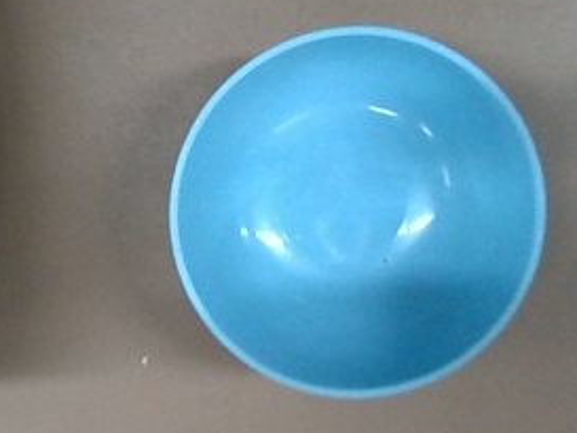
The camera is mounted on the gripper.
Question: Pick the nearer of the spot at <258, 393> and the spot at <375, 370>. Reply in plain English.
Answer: The spot at <375, 370> sits closer.

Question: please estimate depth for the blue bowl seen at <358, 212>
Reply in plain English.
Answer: 33.5 centimeters, roughly.

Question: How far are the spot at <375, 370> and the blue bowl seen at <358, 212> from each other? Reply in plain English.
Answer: Around 6.5 centimeters.

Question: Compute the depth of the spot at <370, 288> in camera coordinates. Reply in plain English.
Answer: 33.5 centimeters from the camera.

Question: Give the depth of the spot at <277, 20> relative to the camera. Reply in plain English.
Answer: Close to 33.8 centimeters.

